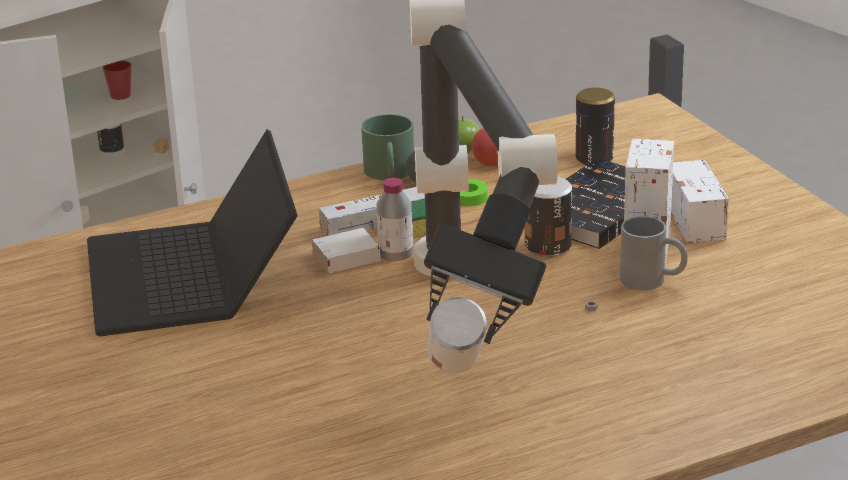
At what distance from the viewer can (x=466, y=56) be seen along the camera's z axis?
2496 millimetres

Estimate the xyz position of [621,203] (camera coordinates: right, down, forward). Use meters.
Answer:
(0.320, -0.059, 2.859)

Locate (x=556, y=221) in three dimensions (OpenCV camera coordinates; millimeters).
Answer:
(206, -29, 2735)

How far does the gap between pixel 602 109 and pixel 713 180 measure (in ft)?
0.878

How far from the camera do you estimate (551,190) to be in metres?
2.727

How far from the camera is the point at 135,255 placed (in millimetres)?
2789

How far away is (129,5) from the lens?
447.6 cm

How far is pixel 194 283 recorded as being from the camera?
270.5 cm

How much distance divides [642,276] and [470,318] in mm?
434

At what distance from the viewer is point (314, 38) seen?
6025mm

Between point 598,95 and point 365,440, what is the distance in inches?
36.22

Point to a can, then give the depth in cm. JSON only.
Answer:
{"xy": [594, 125], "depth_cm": 300.5}

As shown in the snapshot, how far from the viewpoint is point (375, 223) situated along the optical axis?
2864mm

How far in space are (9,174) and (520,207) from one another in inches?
76.56

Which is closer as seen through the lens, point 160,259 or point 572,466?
point 572,466

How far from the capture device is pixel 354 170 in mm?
3060

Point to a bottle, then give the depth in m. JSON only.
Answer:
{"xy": [394, 222], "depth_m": 2.739}

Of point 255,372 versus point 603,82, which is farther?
point 603,82

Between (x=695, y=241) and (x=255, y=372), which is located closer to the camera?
(x=255, y=372)
